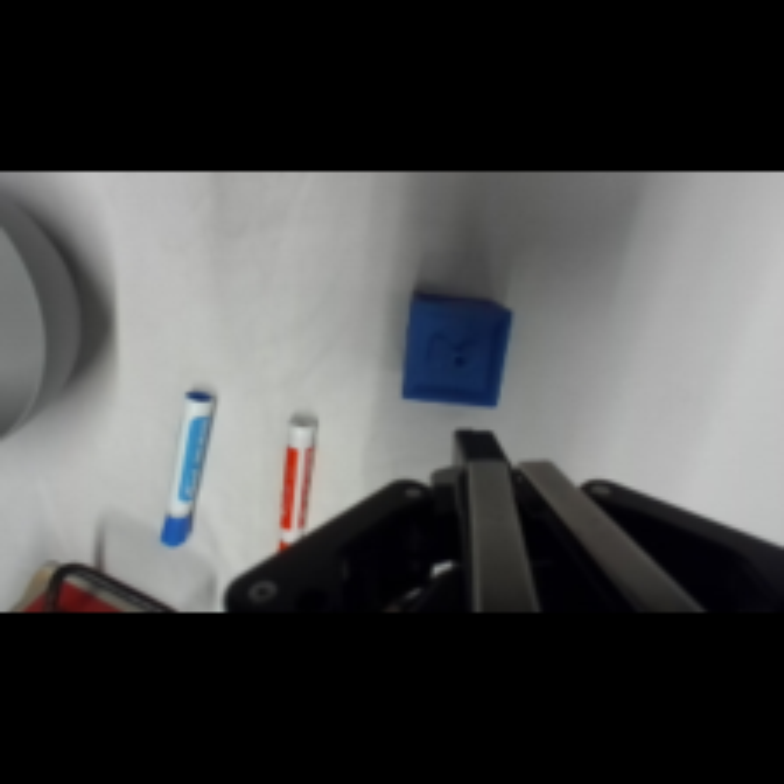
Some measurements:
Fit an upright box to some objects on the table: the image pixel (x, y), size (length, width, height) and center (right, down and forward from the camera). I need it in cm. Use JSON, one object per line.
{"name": "blue and white marker", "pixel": [197, 414], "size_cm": [11.8, 1.9, 1.6], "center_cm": [-14.2, 5.6, 30.0]}

